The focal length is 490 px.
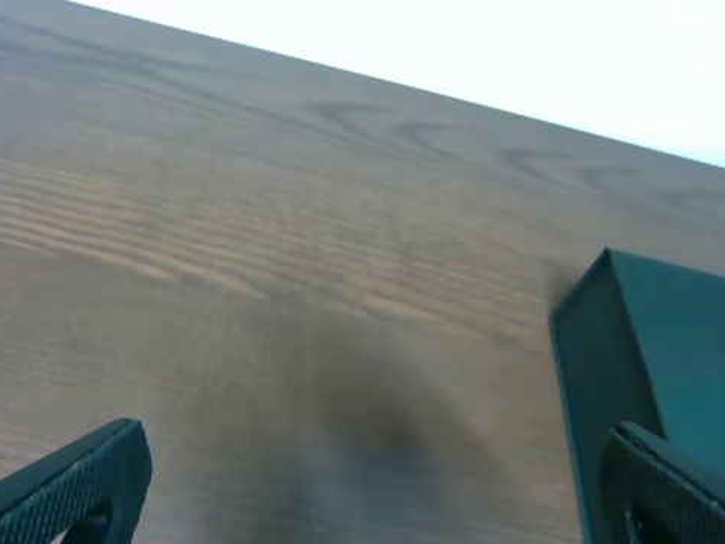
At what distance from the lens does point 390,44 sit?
22.05 inches

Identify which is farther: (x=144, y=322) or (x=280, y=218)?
(x=280, y=218)

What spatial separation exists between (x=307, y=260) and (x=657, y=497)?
0.994 feet

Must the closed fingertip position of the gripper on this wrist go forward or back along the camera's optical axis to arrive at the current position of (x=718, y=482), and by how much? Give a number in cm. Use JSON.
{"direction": "back", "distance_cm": 2.7}

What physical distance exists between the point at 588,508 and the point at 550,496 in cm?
2.2

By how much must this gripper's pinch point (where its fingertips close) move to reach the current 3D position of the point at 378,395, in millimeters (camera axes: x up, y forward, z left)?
(-42, 208, -9)

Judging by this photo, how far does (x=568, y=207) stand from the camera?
0.481m

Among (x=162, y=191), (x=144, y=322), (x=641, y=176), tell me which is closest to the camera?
(x=144, y=322)

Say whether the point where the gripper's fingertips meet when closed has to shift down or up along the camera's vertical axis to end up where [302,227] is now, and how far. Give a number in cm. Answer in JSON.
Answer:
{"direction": "up", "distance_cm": 6.8}

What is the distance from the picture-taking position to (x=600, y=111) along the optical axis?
59.8 cm

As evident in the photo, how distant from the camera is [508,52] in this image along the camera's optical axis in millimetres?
560

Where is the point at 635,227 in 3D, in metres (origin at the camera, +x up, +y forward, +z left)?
(0.045, 0.485, -0.274)

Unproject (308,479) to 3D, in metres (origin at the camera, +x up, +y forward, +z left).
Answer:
(-0.111, 0.261, 0.029)

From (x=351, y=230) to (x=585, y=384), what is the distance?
0.202 meters

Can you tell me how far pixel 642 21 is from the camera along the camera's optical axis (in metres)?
0.534

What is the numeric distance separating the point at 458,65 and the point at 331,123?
189 mm

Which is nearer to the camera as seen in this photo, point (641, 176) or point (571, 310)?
point (571, 310)

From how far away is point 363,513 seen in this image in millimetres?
256

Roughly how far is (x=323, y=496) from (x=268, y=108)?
367mm

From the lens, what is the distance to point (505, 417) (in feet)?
1.020

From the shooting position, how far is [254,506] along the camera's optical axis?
9.71 inches

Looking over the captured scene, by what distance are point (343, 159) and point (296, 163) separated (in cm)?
4.6

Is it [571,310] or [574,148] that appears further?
[574,148]

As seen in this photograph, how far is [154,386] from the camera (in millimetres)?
277

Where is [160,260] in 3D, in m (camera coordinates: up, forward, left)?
(0.008, 0.334, 0.137)

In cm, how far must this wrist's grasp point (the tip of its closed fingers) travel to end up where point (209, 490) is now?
18.7

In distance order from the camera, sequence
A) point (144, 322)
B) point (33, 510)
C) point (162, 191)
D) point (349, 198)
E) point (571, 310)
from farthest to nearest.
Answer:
point (349, 198), point (162, 191), point (571, 310), point (144, 322), point (33, 510)
